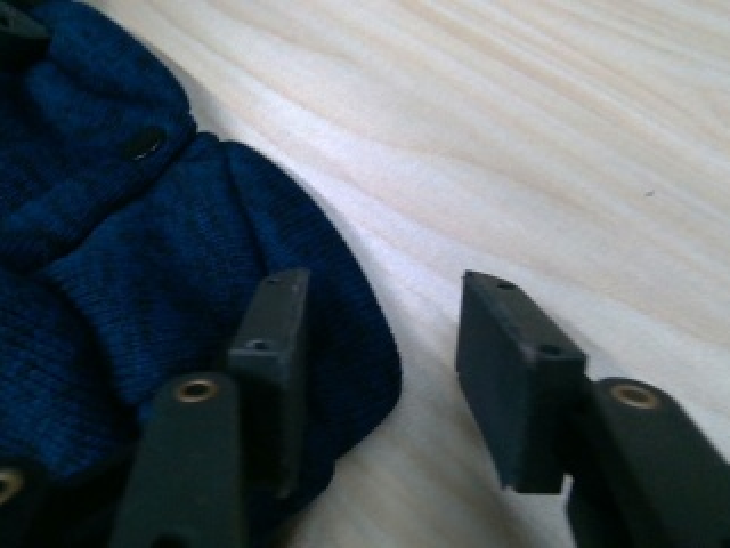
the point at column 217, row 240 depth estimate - 10.0 cm.
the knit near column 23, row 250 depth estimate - 9.6 cm.
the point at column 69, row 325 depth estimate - 8.6 cm.
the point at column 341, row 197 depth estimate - 13.4 cm.
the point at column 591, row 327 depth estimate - 11.8 cm.
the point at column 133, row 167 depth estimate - 11.4 cm.
